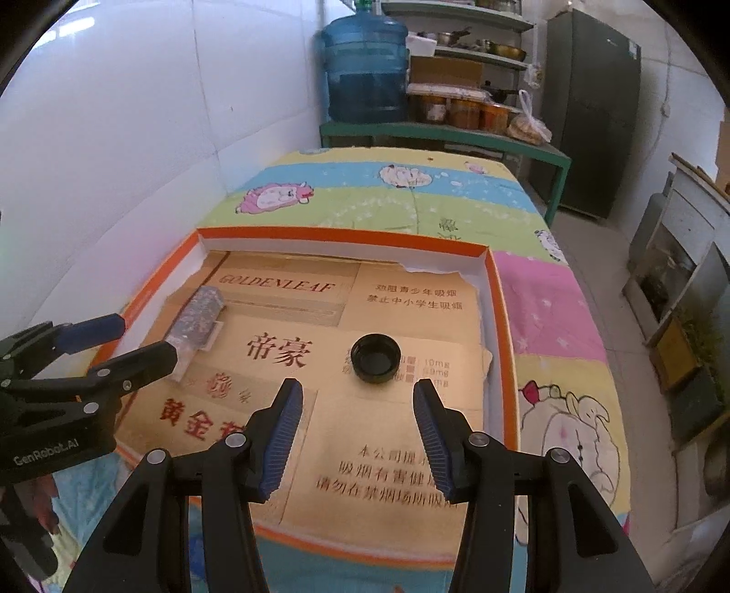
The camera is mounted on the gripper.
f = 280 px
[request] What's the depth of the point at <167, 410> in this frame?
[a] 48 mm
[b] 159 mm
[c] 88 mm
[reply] [b] 159 mm
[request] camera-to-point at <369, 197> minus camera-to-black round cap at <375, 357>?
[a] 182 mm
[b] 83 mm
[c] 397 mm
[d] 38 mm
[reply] [a] 182 mm
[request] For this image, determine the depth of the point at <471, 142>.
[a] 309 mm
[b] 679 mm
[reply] [b] 679 mm
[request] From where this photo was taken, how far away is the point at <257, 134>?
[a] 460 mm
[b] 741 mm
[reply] [a] 460 mm
